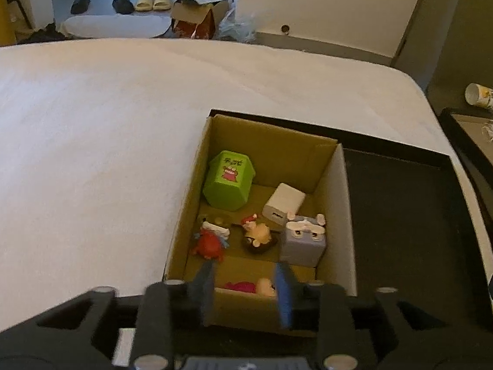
> If this image were projected onto a thin translucent screen, which side of the red toy would the lilac block at x=303, y=242 seem to be on, right or left, to someone standing beside the projector?
right
> If the lilac block at x=303, y=242 were nudged slightly to the right from the camera's view, would the lilac block at x=303, y=242 and the red toy end up further apart or closer together?
further apart
> If the gripper is at the image centre, which way, right or left, must it move in the image to get away from the cardboard box at x=339, y=205?
left
